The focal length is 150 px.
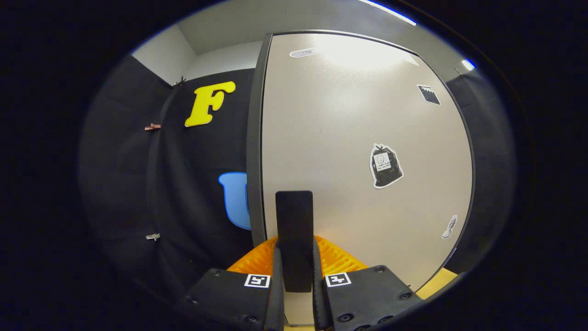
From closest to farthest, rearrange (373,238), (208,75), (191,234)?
(373,238) → (191,234) → (208,75)

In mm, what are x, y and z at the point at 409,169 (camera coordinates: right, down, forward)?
(141, 1, 142)

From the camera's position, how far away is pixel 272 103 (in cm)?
14.8

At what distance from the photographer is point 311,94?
14.8cm

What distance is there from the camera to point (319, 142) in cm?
14.6

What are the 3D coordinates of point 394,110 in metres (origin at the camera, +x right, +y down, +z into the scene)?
(0.128, -0.085, 0.145)

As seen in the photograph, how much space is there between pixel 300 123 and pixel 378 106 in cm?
10.3

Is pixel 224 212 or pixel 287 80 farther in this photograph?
pixel 224 212

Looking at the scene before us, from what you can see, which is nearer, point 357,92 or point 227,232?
point 357,92

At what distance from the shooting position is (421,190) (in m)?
0.140

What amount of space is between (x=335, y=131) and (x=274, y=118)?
0.067m

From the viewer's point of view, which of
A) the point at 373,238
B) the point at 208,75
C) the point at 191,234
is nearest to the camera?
the point at 373,238

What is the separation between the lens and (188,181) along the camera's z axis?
21.46 inches

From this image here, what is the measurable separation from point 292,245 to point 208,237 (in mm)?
662

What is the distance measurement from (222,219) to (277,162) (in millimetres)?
588

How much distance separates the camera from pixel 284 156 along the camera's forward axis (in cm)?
14.5

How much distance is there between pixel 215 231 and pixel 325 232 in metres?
0.628

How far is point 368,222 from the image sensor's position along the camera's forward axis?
0.140 meters

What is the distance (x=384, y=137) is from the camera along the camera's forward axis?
5.68 inches

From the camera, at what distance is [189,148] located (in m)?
0.562

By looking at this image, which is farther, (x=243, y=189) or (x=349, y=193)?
(x=243, y=189)

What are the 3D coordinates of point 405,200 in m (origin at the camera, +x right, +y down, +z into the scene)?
(0.135, 0.043, 0.140)

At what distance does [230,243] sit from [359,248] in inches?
25.31
